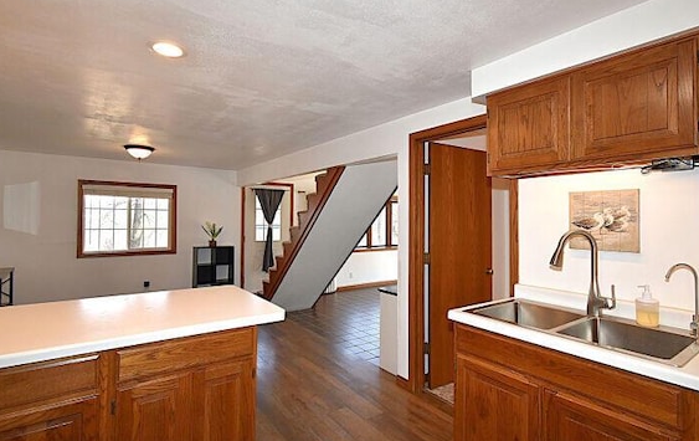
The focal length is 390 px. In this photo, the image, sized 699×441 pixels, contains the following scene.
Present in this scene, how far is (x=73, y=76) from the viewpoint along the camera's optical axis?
8.08 ft

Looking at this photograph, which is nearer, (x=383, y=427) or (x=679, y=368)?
(x=679, y=368)

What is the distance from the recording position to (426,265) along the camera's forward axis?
3.23 meters

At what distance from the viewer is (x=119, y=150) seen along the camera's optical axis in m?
5.08

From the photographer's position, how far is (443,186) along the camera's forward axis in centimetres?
333

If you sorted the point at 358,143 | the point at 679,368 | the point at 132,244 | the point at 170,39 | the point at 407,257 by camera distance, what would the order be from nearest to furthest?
the point at 679,368 → the point at 170,39 → the point at 407,257 → the point at 358,143 → the point at 132,244

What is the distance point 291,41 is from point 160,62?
33.5 inches

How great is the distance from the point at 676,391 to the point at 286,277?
15.6 feet

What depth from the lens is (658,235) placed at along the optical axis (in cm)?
188

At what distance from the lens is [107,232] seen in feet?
19.2

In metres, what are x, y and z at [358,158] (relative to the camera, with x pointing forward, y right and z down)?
(3.86, 0.09, -0.62)

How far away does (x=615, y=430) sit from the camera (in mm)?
1445

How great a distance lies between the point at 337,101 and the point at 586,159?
5.74 ft

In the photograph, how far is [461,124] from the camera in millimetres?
2822

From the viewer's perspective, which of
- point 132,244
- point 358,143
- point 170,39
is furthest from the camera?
point 132,244

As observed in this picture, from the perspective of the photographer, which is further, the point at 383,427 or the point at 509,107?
the point at 383,427

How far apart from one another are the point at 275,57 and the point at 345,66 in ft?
1.33

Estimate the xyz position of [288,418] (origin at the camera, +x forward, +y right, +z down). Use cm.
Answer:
(274, -44, 142)

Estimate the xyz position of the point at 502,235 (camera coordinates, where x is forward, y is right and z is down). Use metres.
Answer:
(4.11, 1.63, 0.16)

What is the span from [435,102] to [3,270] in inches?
198

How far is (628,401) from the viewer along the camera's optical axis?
141 cm

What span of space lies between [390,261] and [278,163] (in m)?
3.93
